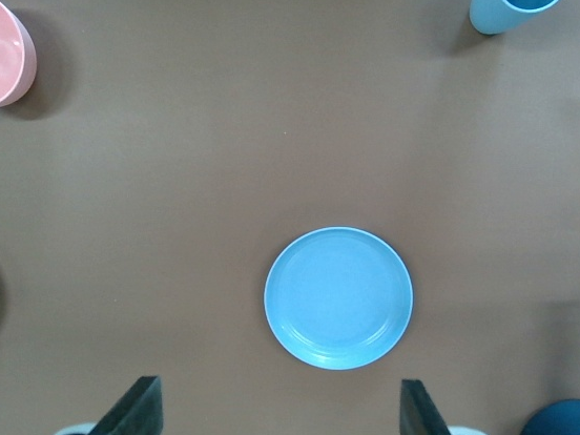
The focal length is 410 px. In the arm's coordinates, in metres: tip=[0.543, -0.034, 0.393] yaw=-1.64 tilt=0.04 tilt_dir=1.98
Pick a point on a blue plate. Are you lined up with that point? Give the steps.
Blue plate: at (337, 289)
Spot straight below the gripper: (311, 246)
Error right in the picture: about 0.035 m
Error up in the picture: about -0.061 m
Picture right, in the arm's axes = (cos(yaw), sin(yaw)) = (cos(-1.64), sin(-1.64)) = (-0.069, -0.998)
Picture up, in the arm's axes = (-sin(yaw), cos(yaw)) = (0.998, -0.069)
Move = error right * picture right + error up * picture up = 0.035 * (-0.069, -0.998) + (-0.061) * (0.998, -0.069) = (-0.063, -0.031) m
New position = tip + move = (0.543, -0.034) + (-0.063, -0.031) = (0.480, -0.065) m
Length of the move = sqrt((-0.063)^2 + (-0.031)^2) = 0.070 m
Lined up (within 0.02 m)? 0.070 >= 0.02, so no
